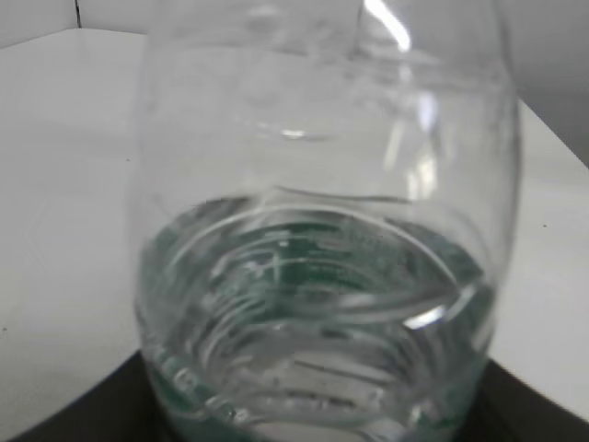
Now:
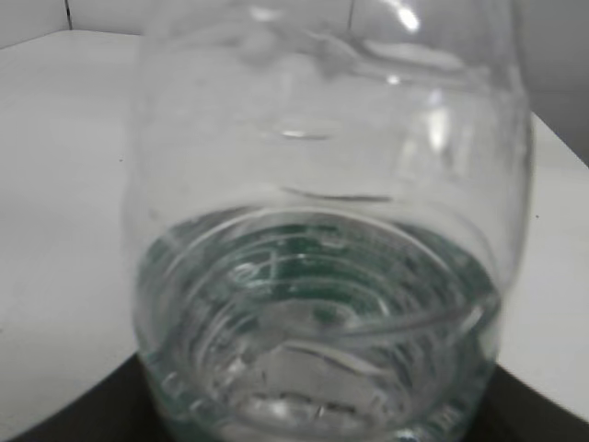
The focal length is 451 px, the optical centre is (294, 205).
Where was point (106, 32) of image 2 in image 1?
[114, 31]
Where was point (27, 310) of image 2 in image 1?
[31, 309]
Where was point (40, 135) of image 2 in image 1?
[47, 134]
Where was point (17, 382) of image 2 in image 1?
[21, 380]
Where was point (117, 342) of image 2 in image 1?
[119, 342]
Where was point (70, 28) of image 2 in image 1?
[78, 26]
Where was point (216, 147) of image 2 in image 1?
[221, 149]
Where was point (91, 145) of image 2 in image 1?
[97, 144]
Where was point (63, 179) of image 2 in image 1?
[69, 178]
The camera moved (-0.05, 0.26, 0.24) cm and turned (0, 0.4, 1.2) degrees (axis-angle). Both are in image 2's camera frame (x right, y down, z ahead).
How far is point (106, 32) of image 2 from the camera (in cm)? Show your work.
Same point in image 1: (114, 31)
Lens distortion: small
Corrected for the turn = (114, 31) rotated by (0, -0.4, -1.2) degrees = (107, 34)
Parallax in y = 34 - 32 = 2 px, too small to triangulate
Depth ≈ 69.1 cm
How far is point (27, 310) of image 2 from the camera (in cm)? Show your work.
Same point in image 1: (31, 309)
Lens distortion: small
Corrected for the turn = (31, 309) rotated by (0, -0.4, -1.2) degrees = (29, 315)
Parallax in y = 315 - 310 = 5 px, too small to triangulate
Depth ≈ 19.6 cm
